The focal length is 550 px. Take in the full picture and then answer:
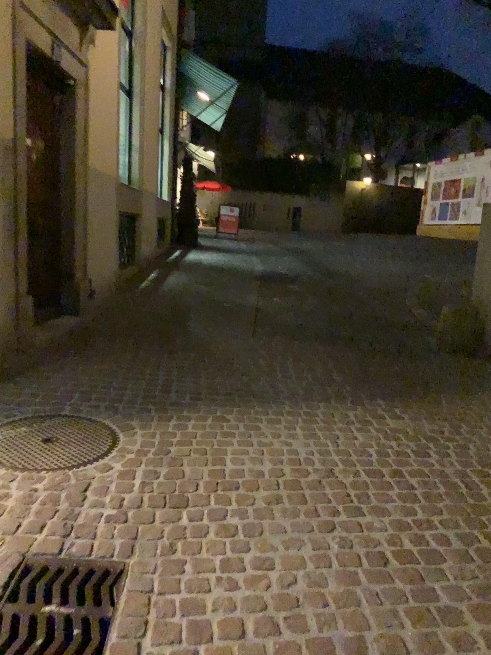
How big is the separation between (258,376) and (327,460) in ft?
4.26

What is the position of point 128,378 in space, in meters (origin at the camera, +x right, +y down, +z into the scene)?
(-0.83, 0.42, 3.89)

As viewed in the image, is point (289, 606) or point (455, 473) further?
point (455, 473)

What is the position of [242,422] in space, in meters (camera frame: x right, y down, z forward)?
(-0.01, 0.61, 3.27)

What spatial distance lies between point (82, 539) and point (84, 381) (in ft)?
5.83

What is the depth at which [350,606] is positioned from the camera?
6.03 feet

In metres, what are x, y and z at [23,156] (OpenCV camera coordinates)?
(-1.63, -1.21, 4.02)

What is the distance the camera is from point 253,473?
2686 millimetres

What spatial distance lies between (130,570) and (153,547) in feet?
0.48

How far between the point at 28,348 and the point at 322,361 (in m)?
2.35

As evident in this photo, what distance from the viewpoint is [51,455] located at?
277 centimetres

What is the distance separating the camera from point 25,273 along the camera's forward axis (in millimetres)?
4340

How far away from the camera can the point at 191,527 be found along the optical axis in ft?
7.37

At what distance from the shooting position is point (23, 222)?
410 cm

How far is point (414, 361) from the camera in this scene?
4.64m

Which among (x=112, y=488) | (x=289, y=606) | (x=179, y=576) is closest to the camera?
(x=289, y=606)

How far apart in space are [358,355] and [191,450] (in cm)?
223

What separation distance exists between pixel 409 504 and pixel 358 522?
300 mm

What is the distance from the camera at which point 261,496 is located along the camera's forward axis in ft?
8.16

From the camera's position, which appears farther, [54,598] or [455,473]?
[455,473]

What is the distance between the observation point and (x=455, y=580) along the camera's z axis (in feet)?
6.47

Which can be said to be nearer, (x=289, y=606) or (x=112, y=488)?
(x=289, y=606)

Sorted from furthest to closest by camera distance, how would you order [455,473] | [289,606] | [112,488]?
[455,473]
[112,488]
[289,606]
